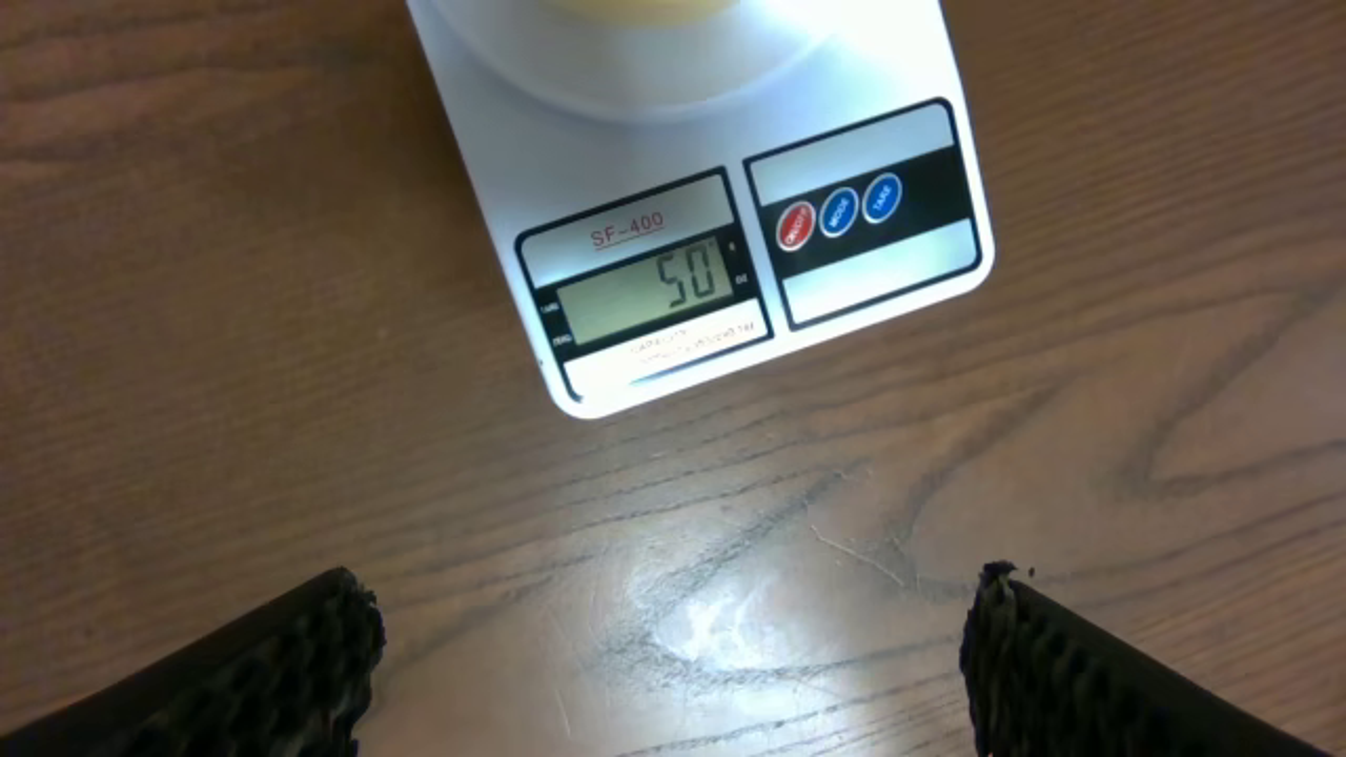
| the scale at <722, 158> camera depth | 8.1 in |
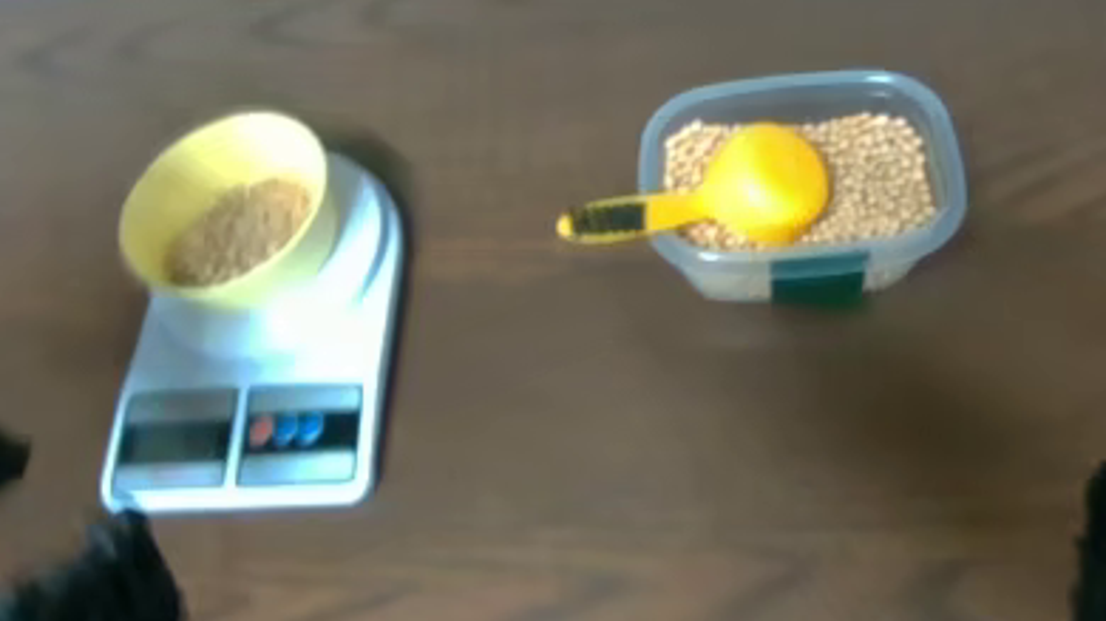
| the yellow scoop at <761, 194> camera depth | 18.0 in |
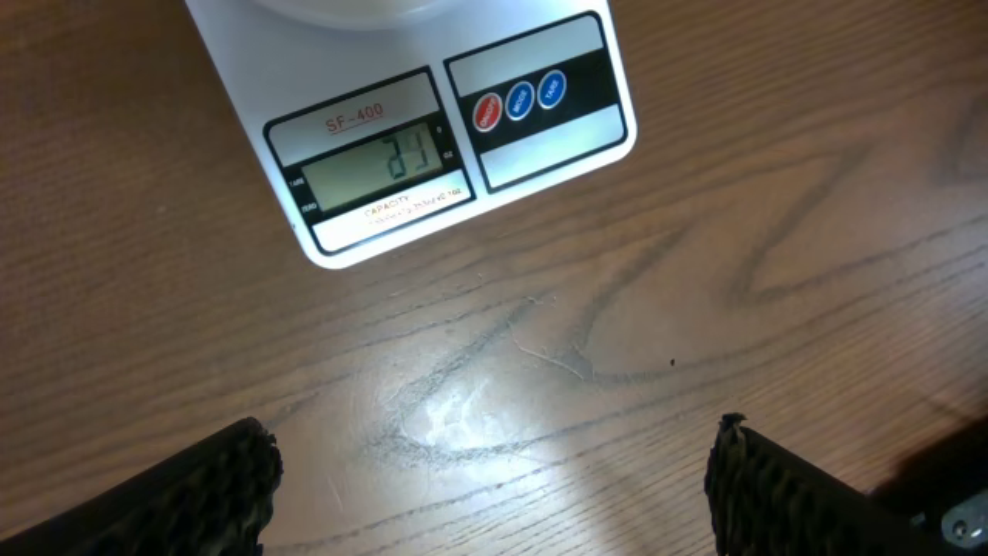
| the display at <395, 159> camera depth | 7.8 in |
